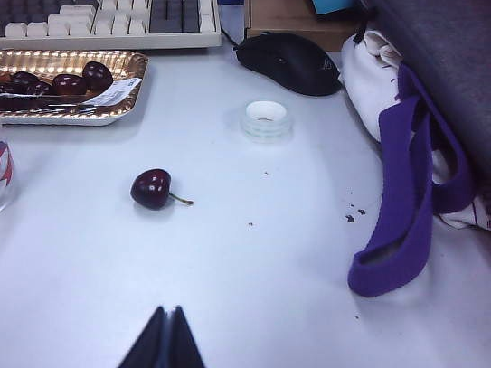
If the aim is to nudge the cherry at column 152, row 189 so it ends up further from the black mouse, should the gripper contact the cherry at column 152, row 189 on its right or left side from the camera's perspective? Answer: right
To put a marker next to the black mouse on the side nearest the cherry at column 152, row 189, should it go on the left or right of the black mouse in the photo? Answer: left
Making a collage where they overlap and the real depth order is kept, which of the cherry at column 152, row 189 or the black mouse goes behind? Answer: the black mouse
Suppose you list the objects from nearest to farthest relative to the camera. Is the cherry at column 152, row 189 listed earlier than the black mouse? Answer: yes
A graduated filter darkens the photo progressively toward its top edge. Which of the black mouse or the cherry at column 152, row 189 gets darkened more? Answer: the black mouse
